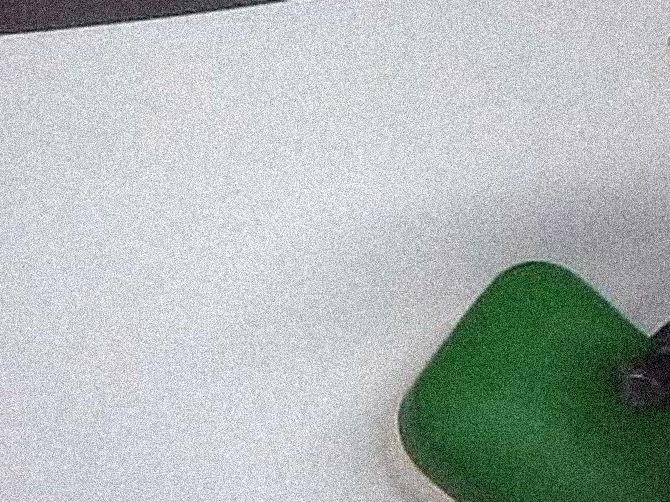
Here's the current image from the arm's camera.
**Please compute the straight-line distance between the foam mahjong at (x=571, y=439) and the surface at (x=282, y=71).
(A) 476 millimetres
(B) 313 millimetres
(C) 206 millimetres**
C

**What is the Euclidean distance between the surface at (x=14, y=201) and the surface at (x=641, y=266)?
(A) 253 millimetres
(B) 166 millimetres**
A

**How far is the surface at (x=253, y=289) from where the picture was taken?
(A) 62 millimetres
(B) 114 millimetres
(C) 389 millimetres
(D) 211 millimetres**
C

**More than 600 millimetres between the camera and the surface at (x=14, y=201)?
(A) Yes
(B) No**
B

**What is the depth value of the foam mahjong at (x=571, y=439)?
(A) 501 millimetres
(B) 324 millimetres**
B

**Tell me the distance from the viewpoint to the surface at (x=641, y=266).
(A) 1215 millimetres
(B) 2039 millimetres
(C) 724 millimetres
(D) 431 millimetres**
D

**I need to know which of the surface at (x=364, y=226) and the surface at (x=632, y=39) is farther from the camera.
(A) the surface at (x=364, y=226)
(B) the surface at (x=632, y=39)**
B

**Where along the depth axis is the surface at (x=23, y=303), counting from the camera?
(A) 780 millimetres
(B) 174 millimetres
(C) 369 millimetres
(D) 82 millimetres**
C

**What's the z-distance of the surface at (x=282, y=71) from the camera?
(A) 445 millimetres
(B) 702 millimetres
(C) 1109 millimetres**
A

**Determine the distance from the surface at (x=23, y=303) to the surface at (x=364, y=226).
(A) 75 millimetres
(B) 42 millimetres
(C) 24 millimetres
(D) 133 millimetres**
D

